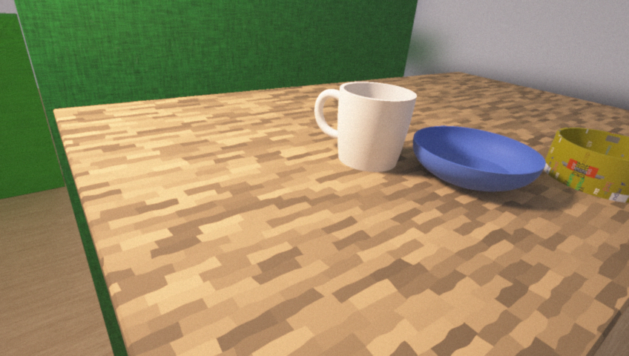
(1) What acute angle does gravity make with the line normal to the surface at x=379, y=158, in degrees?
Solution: Roughly 82 deg.
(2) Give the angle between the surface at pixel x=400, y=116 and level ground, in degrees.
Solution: Roughly 88 deg.
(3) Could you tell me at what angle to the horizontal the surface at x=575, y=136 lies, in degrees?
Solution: Roughly 90 deg.
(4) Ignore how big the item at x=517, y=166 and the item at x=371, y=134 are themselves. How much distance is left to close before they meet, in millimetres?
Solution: Roughly 8 millimetres.
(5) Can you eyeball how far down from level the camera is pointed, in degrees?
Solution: Roughly 27 deg.
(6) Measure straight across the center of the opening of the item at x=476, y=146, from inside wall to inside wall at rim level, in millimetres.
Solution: Roughly 126 millimetres.
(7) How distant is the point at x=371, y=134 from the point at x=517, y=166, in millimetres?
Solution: Roughly 172 millimetres.
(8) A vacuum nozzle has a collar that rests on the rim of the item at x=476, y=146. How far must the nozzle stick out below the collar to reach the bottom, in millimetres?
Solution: Roughly 28 millimetres.
